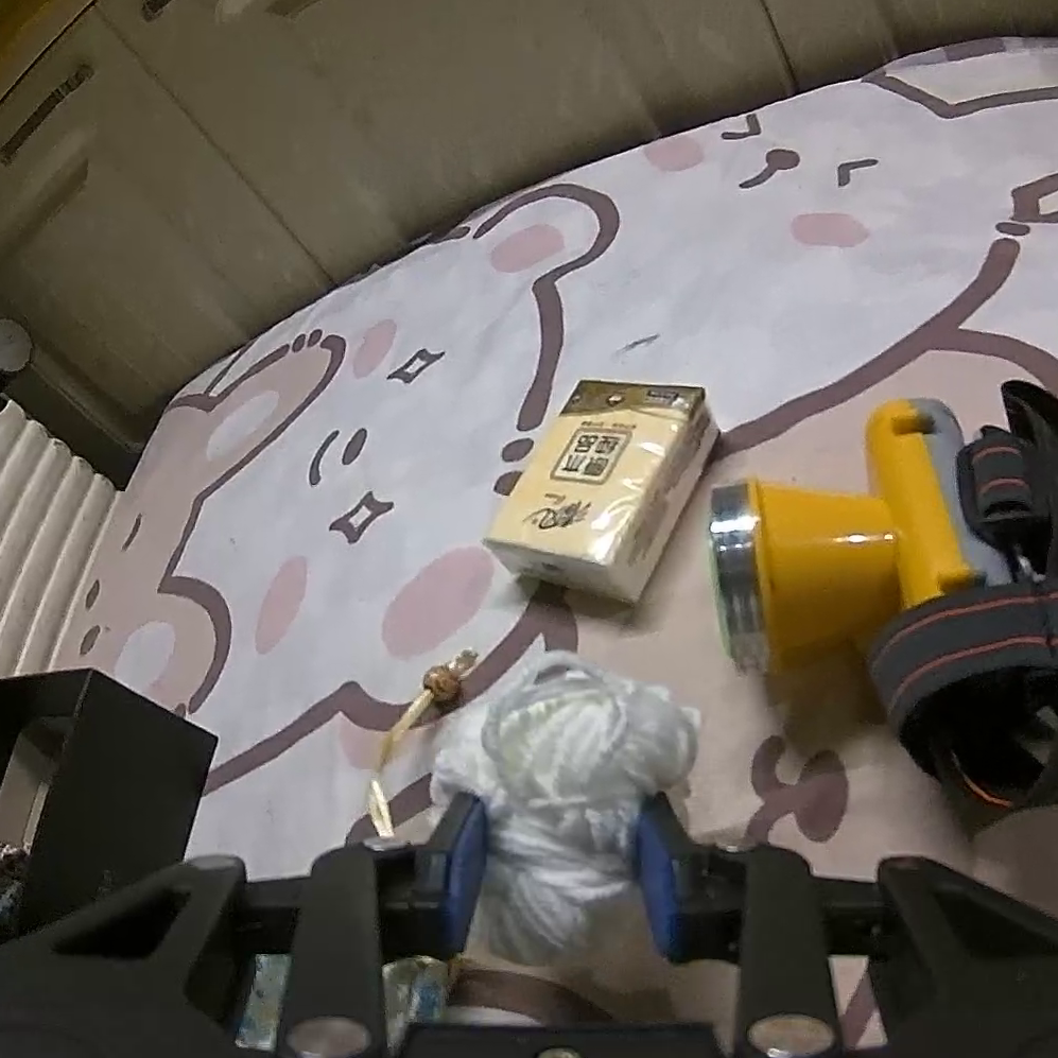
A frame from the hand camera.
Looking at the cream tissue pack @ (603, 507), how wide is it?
Roughly 5.6 centimeters
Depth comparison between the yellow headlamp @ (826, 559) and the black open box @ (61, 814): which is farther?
The black open box
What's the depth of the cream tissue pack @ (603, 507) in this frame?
Roughly 24.2 centimeters
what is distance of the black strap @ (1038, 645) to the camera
Roughly 13.1 centimeters
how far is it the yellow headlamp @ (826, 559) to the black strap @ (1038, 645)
Roughly 5.5 centimeters
